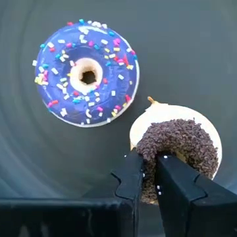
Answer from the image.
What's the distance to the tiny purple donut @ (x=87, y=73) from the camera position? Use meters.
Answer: The tiny purple donut @ (x=87, y=73) appears at a camera distance of 0.105 metres.
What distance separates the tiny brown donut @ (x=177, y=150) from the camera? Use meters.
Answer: Seen from the camera, the tiny brown donut @ (x=177, y=150) lies at a depth of 0.095 metres.
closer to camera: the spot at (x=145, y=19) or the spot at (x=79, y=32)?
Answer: Of the spot at (x=145, y=19) and the spot at (x=79, y=32), the lower depth value goes to the spot at (x=79, y=32).
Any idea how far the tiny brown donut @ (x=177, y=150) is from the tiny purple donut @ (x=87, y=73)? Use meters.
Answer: The straight-line distance between the tiny brown donut @ (x=177, y=150) and the tiny purple donut @ (x=87, y=73) is 0.056 metres.
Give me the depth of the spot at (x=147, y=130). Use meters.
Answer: The spot at (x=147, y=130) is at a depth of 0.096 metres.
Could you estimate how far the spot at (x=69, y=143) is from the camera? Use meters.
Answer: Looking through the camera, the spot at (x=69, y=143) is about 0.114 metres away.
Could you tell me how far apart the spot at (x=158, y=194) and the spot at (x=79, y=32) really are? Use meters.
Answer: The estimated distance from the spot at (x=79, y=32) to the spot at (x=158, y=194) is 0.081 metres.
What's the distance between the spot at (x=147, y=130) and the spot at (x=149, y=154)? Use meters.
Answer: The 3D distance between the spot at (x=147, y=130) and the spot at (x=149, y=154) comes to 0.011 metres.
